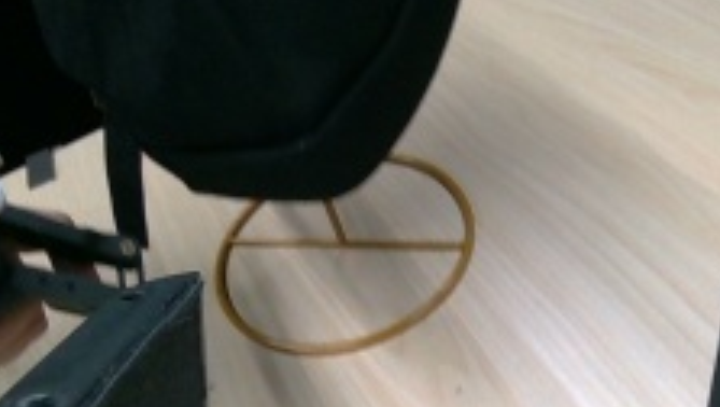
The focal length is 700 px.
The spot at 418,159 sits 18.3 inches from the camera.
The spot at 266,92 sits 9.4 inches from the camera.
The spot at 531,214 sits 16.1 inches from the camera.
The spot at 540,104 sits 18.8 inches from the camera.
